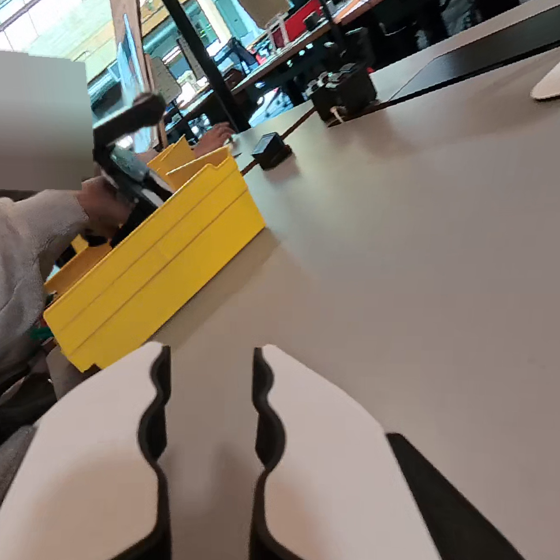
**Between the spot at pixel (403, 27) and the spot at pixel (371, 493), which is at greater depth?
[A] the spot at pixel (403, 27)
[B] the spot at pixel (371, 493)**
[A] the spot at pixel (403, 27)

**Between the spot at pixel (527, 276) and the spot at pixel (296, 293), which is at greater depth?
[A] the spot at pixel (296, 293)
[B] the spot at pixel (527, 276)**
[A] the spot at pixel (296, 293)

**Between the spot at pixel (214, 388) and the spot at pixel (138, 43), which is at greater depth?
[A] the spot at pixel (138, 43)
[B] the spot at pixel (214, 388)**
[A] the spot at pixel (138, 43)

**Could you estimate how far the spot at pixel (190, 459) is from the camera?
[A] 0.993 metres
[B] 0.538 metres
[C] 0.291 metres**
[C] 0.291 metres

